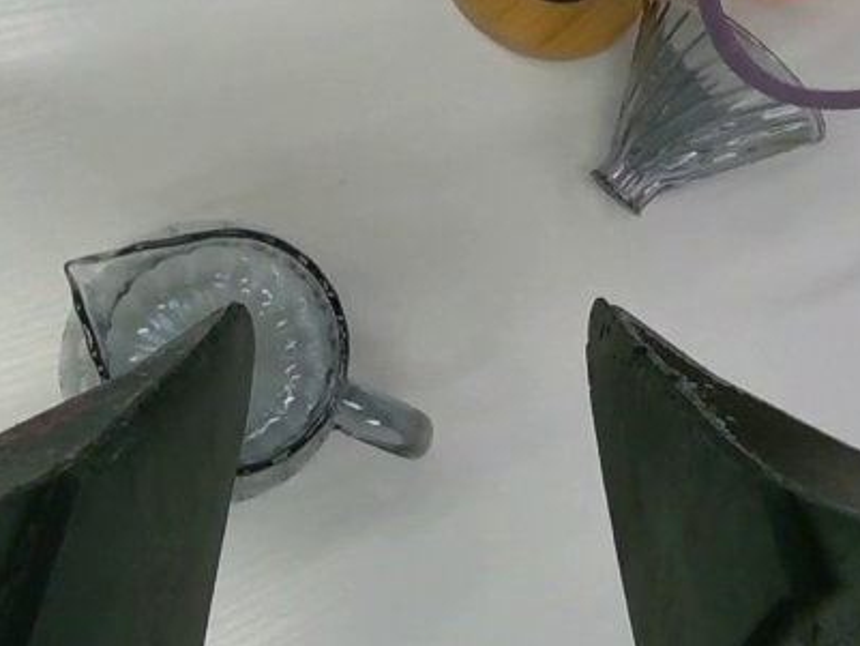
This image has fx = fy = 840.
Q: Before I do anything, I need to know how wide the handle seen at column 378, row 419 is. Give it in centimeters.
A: Roughly 1.7 centimeters.
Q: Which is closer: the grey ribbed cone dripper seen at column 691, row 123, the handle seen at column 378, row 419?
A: The handle is nearer the lens.
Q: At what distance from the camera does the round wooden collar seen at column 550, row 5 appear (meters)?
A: That's 0.423 meters.
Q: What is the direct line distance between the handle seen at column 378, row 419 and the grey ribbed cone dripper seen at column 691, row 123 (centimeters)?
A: approx 23.8 centimeters
